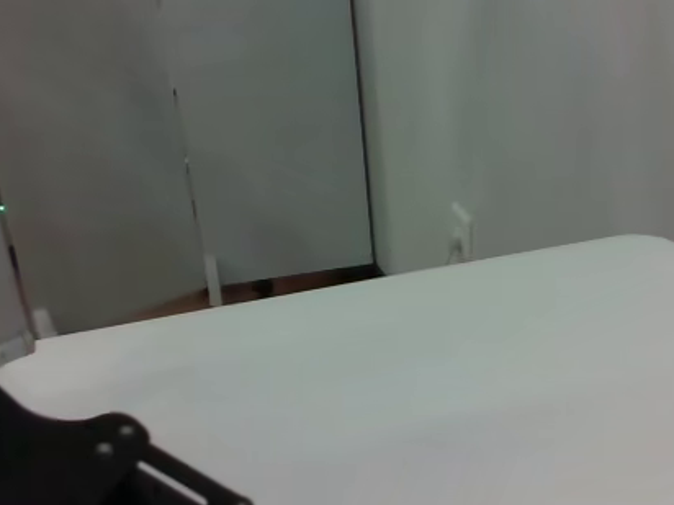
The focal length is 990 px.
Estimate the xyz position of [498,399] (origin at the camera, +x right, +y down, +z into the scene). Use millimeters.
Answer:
(91, 83, 560)

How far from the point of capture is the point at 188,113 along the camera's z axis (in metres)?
1.926

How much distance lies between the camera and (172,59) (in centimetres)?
187.2

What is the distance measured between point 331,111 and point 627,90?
947 millimetres

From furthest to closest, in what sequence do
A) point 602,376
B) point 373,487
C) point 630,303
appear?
1. point 630,303
2. point 602,376
3. point 373,487

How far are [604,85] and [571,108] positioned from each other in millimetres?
81

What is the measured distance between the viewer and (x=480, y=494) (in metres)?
0.488

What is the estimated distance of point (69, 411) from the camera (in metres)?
0.580

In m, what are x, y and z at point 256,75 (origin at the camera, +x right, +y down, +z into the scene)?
(-0.155, -0.339, 1.894)

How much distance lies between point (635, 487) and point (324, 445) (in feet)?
0.522

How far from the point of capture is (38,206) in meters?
2.000

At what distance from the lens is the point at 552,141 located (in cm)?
122.6

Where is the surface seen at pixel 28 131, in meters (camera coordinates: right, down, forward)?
(-0.594, -0.234, 1.925)

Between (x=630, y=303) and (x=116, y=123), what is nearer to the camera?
(x=630, y=303)

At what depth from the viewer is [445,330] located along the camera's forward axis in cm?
63.7

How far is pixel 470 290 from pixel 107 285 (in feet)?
4.989

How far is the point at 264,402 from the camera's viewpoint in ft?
1.884

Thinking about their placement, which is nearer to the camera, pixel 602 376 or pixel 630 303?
pixel 602 376

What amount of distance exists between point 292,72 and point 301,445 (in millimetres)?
1431

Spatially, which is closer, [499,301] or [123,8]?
[499,301]

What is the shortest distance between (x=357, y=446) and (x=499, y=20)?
88.6 centimetres

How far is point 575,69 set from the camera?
113.5cm

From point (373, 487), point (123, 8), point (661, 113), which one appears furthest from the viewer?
point (123, 8)
